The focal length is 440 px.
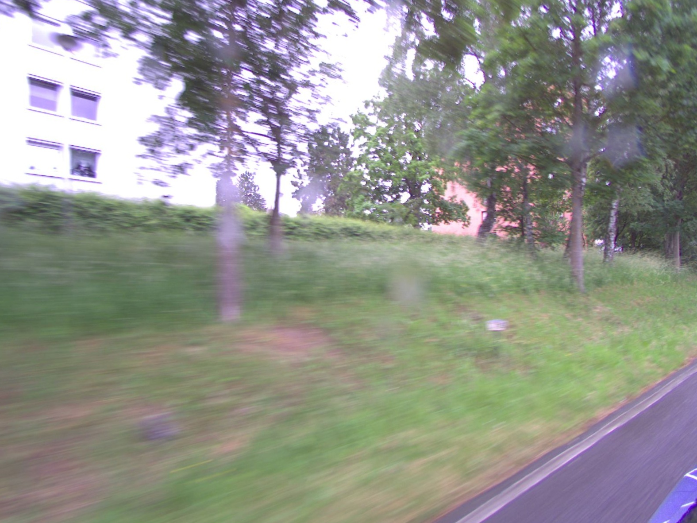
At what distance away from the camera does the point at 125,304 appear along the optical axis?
501 cm

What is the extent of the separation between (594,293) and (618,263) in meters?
5.32

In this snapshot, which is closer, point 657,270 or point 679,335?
point 679,335

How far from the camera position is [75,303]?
464cm

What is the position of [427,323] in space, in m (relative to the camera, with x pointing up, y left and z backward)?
(-0.96, -1.28, -7.15)

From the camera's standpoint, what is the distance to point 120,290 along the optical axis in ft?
16.5

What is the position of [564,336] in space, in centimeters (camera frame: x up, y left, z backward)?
(-135, -401, -820)

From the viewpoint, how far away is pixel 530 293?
10347 millimetres

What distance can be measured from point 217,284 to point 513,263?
28.2 ft

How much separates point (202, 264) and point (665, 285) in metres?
18.6

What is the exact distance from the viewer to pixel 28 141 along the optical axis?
61.1 feet

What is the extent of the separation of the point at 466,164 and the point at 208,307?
1193 centimetres

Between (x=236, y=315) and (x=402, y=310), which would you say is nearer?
(x=236, y=315)

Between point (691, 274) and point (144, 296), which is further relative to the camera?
point (691, 274)

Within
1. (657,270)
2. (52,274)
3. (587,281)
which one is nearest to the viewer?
(52,274)

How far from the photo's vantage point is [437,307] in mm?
7892

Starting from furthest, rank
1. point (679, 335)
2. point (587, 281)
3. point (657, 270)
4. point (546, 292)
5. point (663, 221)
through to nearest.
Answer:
1. point (663, 221)
2. point (657, 270)
3. point (587, 281)
4. point (546, 292)
5. point (679, 335)

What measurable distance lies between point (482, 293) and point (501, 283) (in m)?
1.04

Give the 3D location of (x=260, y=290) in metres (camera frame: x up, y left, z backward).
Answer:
(-0.40, 1.26, -6.30)

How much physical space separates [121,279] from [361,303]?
3.52 metres

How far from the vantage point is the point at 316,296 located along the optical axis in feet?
22.6

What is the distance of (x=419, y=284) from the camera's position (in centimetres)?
847

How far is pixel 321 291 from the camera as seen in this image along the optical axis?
688cm
